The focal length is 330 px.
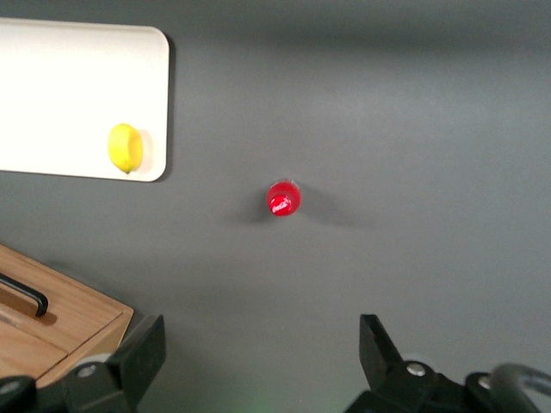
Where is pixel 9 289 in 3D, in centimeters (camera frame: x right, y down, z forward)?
(-45.8, 14.1, 55.9)

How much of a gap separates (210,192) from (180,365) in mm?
353

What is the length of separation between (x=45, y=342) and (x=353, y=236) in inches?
20.77

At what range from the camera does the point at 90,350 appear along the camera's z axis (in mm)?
530

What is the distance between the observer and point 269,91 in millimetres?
577

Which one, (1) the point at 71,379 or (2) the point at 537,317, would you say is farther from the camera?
(2) the point at 537,317

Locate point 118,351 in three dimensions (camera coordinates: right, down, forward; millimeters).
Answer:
(-54, 49, 110)

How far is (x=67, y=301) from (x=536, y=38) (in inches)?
36.36

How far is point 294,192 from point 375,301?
290 millimetres

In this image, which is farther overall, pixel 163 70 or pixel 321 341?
pixel 321 341

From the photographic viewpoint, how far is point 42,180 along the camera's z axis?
616 mm

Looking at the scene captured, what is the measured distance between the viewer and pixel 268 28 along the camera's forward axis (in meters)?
0.562

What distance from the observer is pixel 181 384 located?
2.171 feet

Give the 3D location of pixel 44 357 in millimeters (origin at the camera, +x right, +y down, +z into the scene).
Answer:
(-345, 221, 482)

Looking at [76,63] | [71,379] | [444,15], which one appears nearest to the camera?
[71,379]

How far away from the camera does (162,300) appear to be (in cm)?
63.9

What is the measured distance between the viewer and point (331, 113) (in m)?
0.578

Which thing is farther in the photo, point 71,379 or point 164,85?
point 164,85

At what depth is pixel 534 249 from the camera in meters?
0.595

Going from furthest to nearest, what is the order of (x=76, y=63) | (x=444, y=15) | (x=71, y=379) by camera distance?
(x=76, y=63) → (x=444, y=15) → (x=71, y=379)

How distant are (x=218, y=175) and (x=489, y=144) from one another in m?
0.480

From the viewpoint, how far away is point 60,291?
60.2 cm

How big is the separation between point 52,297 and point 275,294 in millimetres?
396
